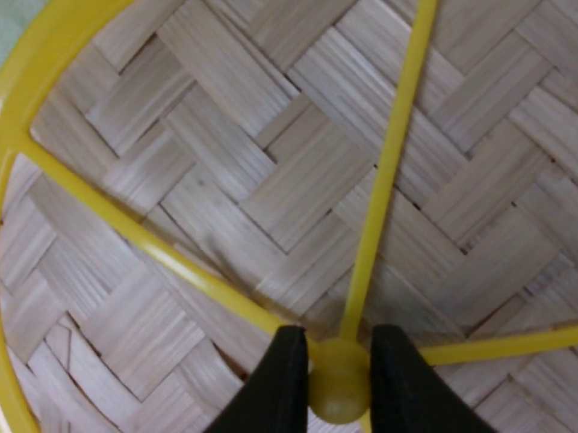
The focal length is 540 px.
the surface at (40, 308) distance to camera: 15.6 cm
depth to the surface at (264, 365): 9.7 cm
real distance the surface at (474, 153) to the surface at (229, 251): 6.2 cm
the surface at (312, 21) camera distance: 12.8 cm
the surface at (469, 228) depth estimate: 12.4 cm
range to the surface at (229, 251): 13.3 cm
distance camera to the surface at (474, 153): 12.3 cm
